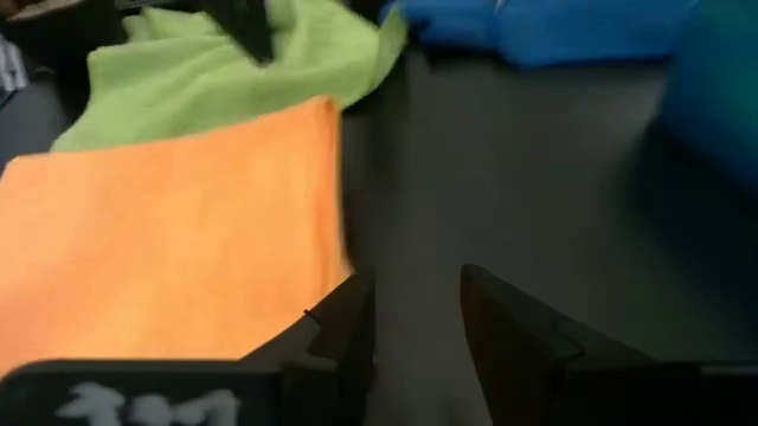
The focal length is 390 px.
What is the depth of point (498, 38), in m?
0.300
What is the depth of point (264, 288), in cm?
17.5
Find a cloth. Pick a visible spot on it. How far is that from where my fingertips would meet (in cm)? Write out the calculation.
Where the fingertips would meet: at (418, 280), depth ~ 10.9 cm
Cloth: at (180, 84), depth ~ 31.0 cm
Forward = object depth - fingertip depth = 31.0 - 10.9 = 20.1 cm
Right of the fingertips ~ -17.3 cm
Down from the fingertips ~ -12.4 cm
Total distance = sqrt(forward**2 + right**2 + down**2) = sqrt(20.1**2 + (-17.3)**2 + (-12.4)**2) = 29.3 cm
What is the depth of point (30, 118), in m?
0.319
